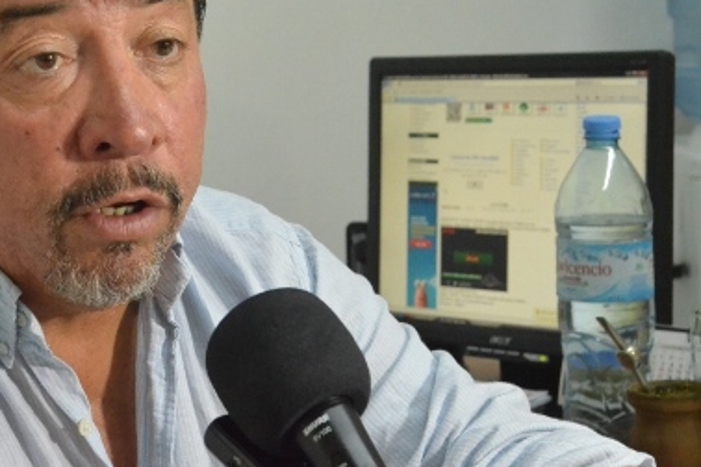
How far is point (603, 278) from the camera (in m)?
1.647
